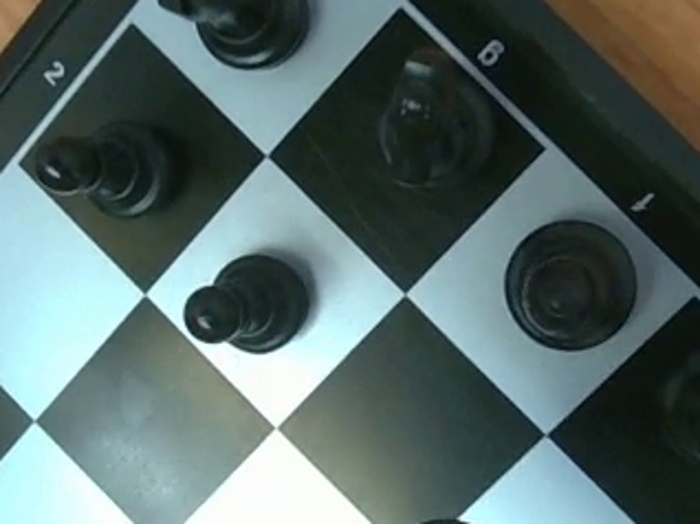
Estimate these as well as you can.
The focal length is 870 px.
From where the picture was taken, the flat black-and-grey checked board at (157, 423) is about 14.8 cm away.
In this image, the depth of the spot at (60, 190) is roughly 12.6 cm.
From the lens, the spot at (91, 71) is about 14.8 cm away.
Looking through the camera, the spot at (553, 474) is about 13.1 cm away.
Measured in 3D, the distance from the spot at (249, 205) to the flat black-and-grey checked board at (157, 423) is 4.0 cm.
Of the spot at (430, 128) and the spot at (146, 183), the one with the larger depth is the spot at (146, 183).
The range from the camera to the spot at (249, 205) is 14.2 cm.
